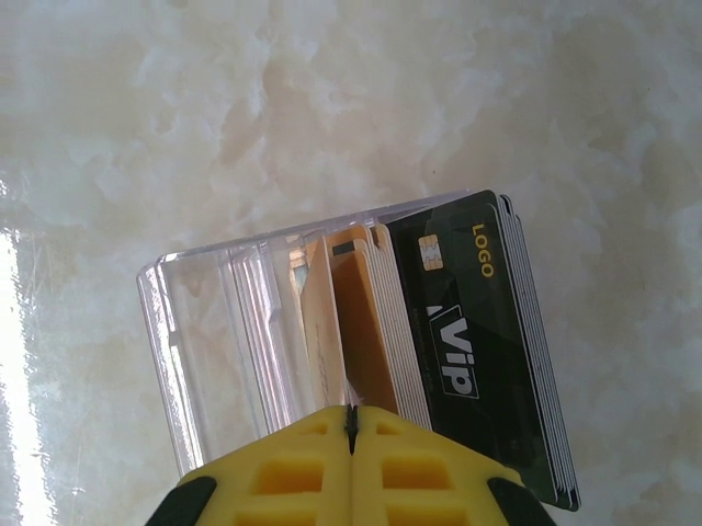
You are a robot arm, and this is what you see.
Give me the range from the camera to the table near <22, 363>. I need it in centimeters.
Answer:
16.3 cm
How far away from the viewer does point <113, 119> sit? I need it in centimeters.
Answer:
17.3 cm
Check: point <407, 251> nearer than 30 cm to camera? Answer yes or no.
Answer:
yes
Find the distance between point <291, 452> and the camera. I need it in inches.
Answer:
2.8 in
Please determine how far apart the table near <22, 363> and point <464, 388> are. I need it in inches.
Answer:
6.4 in
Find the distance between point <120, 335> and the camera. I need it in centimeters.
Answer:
17.0 cm
